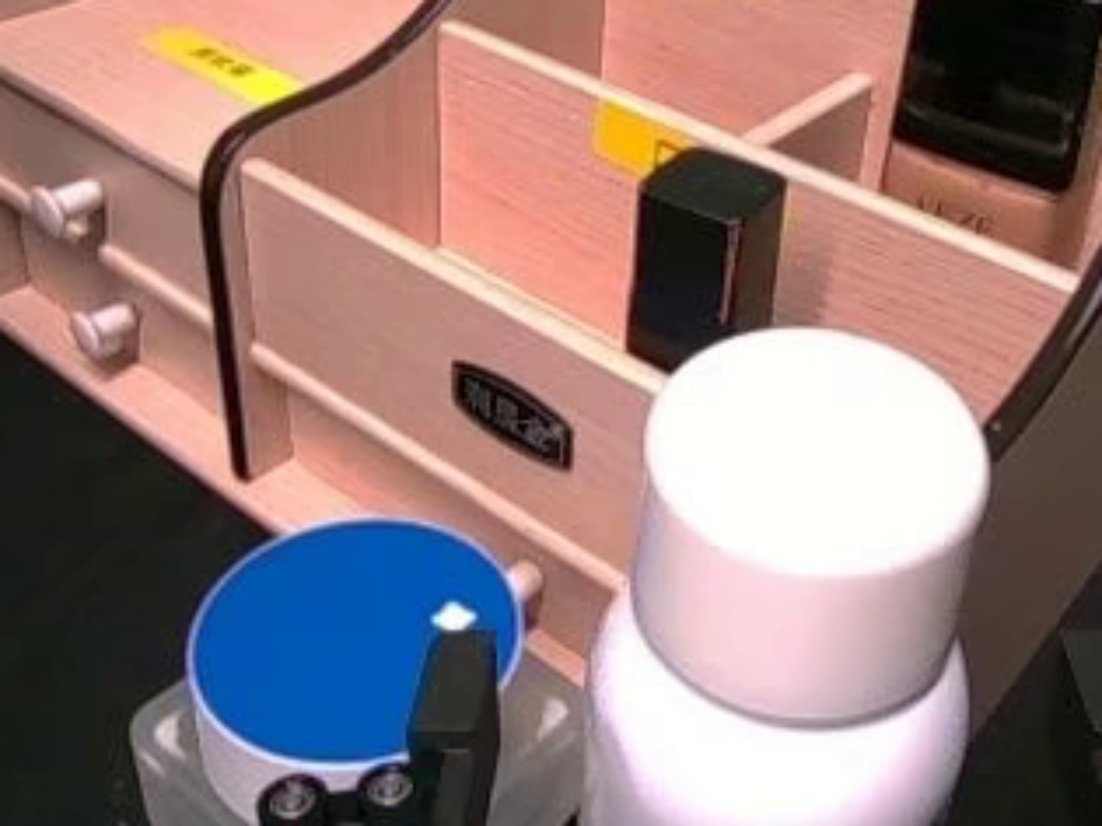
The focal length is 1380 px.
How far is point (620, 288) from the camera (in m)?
0.31
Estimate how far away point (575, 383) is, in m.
0.24
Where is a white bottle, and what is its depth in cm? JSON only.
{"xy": [778, 684], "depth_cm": 13.4}
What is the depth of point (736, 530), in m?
0.13
